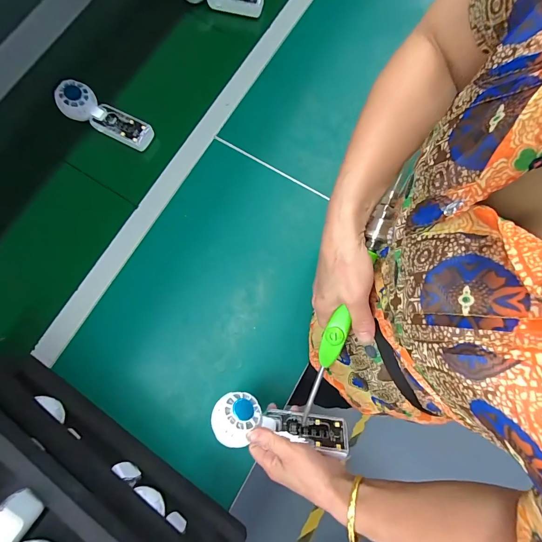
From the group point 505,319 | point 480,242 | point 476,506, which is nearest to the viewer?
point 505,319

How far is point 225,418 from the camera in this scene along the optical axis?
375mm

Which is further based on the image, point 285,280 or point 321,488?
point 285,280

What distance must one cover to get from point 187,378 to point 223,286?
160 millimetres

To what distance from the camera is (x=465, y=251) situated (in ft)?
0.549

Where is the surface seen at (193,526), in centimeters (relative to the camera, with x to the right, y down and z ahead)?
(-10.8, 35.5, 43.4)

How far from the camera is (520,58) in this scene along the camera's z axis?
16.2 centimetres

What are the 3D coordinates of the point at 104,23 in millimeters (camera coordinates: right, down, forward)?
(-408, -605, 765)

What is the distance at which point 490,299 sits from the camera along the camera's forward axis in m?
0.147

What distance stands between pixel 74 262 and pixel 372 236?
0.532 metres

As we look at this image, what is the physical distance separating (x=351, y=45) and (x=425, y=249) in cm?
69.6

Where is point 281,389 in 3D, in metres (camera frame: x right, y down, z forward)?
(0.017, 0.188, 0.497)

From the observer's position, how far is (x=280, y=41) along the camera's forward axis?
0.648 metres

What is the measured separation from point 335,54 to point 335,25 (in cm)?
6.3

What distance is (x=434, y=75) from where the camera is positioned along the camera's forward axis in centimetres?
27.3

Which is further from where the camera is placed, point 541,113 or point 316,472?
point 316,472

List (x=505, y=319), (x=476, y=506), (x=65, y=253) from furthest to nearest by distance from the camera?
(x=65, y=253) → (x=476, y=506) → (x=505, y=319)

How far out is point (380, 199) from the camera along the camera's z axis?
308 mm

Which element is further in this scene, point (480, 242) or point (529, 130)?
point (480, 242)

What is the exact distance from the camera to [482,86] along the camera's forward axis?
17.7 cm

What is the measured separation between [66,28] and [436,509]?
103.0 cm

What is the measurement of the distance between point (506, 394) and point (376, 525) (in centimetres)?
25.5

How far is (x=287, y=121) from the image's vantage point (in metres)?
0.618
